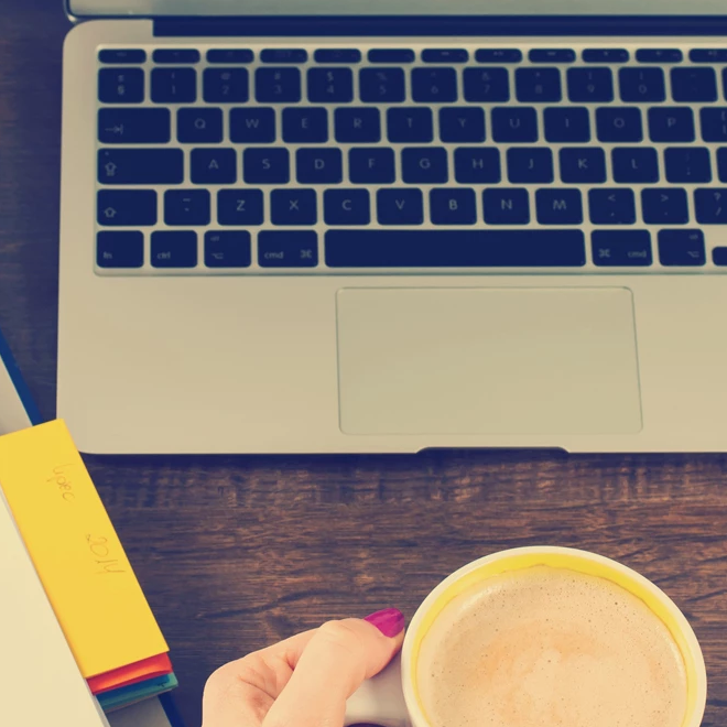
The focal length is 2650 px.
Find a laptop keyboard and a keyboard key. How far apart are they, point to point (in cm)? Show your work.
Laptop keyboard: at (477, 160), depth ~ 93.3 cm
Keyboard key: at (455, 249), depth ~ 91.6 cm
Gap across the image ~ 3.3 cm
Depth gap = 93.3 - 91.6 = 1.7 cm
Straight-line distance = sqrt(gap across the image**2 + depth gap**2) = sqrt(3.3**2 + 1.7**2) = 3.7 cm
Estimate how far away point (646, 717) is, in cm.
74.0
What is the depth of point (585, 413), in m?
0.891
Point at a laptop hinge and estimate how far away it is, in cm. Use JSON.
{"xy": [467, 29], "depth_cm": 97.1}
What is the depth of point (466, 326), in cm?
90.6
